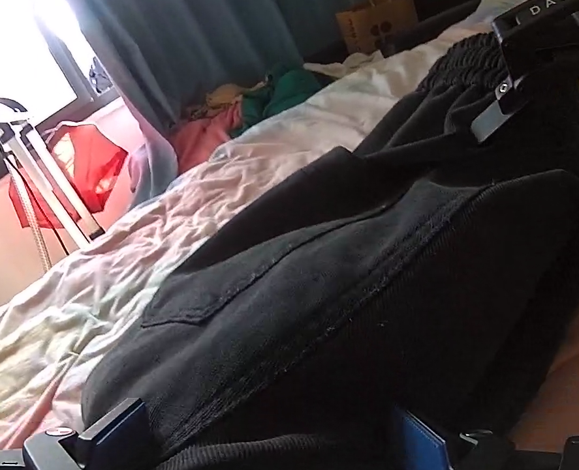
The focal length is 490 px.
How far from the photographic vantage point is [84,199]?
4.823 ft

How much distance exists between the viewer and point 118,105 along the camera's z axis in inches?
66.90

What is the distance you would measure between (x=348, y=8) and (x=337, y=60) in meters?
0.23

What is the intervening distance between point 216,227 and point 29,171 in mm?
838

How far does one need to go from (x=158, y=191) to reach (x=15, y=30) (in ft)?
3.40

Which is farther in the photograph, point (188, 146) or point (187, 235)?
point (188, 146)

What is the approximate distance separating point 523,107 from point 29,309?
0.66 meters

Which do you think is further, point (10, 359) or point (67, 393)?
point (10, 359)

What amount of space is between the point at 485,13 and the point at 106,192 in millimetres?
1236

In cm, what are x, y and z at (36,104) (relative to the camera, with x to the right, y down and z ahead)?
(-102.4, -56.4, 177.2)

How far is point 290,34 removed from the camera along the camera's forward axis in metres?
1.91

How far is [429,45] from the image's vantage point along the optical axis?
1027 mm

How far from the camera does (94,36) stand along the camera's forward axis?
1.50 m

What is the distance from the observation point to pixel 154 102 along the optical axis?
5.303 feet

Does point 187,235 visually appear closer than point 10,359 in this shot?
No

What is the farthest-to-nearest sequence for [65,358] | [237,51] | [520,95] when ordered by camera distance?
[237,51] > [65,358] > [520,95]

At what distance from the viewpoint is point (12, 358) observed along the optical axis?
0.53 m

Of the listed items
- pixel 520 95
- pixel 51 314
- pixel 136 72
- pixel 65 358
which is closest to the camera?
pixel 520 95

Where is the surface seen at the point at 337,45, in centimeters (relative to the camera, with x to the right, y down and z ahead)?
(20.9, -82.6, 201.4)

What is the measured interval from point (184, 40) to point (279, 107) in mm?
582

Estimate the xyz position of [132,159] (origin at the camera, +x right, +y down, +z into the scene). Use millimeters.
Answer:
(-527, -266, 1596)

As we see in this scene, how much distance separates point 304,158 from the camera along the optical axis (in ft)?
2.36

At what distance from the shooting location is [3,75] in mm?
1688
